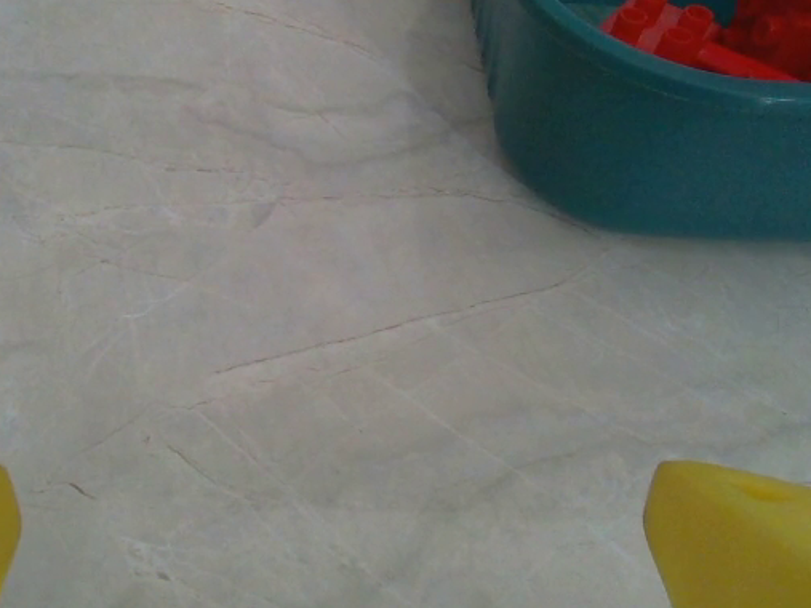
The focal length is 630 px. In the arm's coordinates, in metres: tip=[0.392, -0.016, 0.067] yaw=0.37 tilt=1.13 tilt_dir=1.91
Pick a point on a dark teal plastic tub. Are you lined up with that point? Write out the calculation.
Dark teal plastic tub: pixel (639, 143)
Spot straight below the gripper: (315, 573)
Gap right in the picture ≈ 0.076 m
Gap up in the picture ≈ 0.084 m
Picture right, in the arm's axes = (cos(yaw), sin(yaw)) = (cos(0.37), sin(0.37)) = (0.932, 0.362)
Picture up, in the arm's axes = (-sin(yaw), cos(yaw)) = (-0.362, 0.932)
Move = gap right · picture right + gap up · picture up = 0.076 · (0.932, 0.362) + 0.084 · (-0.362, 0.932) = (0.040, 0.106) m
Target = tip + move = (0.392, -0.016) + (0.040, 0.106) = (0.432, 0.090) m
Distance to move = √(0.040² + 0.106²) = 0.113 m
Lined up (within 0.02 m)? 0.113 ≥ 0.02, so no
